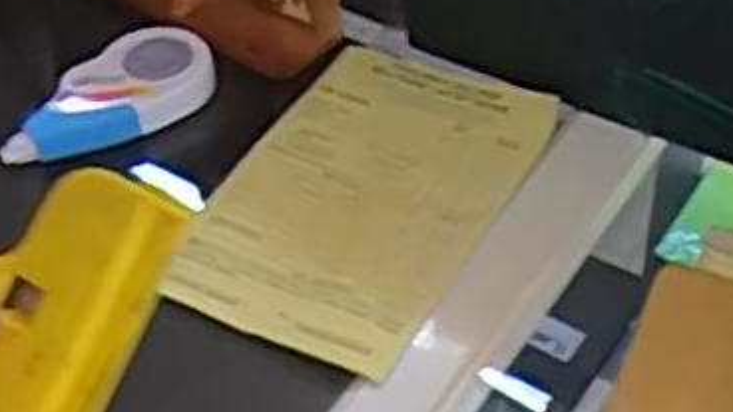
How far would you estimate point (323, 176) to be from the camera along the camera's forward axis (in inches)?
18.94

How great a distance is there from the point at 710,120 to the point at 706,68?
0.087 feet

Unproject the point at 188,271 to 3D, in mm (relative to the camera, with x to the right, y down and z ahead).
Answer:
(-64, 24, 450)

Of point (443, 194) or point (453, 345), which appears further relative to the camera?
point (443, 194)

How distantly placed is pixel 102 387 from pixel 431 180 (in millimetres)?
235

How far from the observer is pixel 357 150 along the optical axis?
0.492 meters

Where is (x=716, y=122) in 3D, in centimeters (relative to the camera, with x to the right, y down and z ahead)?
(13.3, -3.2, 46.1)

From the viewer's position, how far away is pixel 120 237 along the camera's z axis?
0.855ft

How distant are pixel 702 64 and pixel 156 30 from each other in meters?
0.228

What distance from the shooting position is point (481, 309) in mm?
429

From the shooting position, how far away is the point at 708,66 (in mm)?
441

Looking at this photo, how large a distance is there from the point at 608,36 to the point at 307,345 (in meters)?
0.160

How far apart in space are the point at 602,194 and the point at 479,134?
0.059m

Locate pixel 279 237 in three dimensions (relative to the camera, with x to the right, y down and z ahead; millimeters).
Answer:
(-32, 12, 464)

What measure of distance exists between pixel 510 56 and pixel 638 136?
0.198 feet

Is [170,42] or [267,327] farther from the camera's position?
[170,42]

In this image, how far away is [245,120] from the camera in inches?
20.79

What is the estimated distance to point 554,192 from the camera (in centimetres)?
46.2

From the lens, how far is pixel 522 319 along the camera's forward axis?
0.441 metres

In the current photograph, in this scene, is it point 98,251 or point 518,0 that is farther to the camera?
point 518,0

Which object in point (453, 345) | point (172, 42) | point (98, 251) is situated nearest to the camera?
point (98, 251)

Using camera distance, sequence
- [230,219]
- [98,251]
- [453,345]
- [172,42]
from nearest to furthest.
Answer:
[98,251]
[453,345]
[230,219]
[172,42]

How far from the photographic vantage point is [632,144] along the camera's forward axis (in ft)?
1.576
